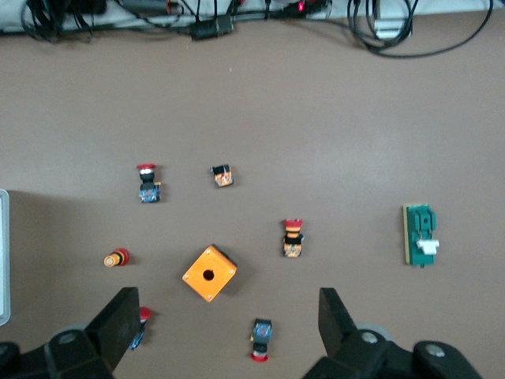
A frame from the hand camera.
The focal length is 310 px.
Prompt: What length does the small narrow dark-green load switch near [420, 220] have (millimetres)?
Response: Maybe 124 mm.

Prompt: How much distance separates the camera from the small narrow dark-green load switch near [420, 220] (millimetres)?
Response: Depth: 590 mm.

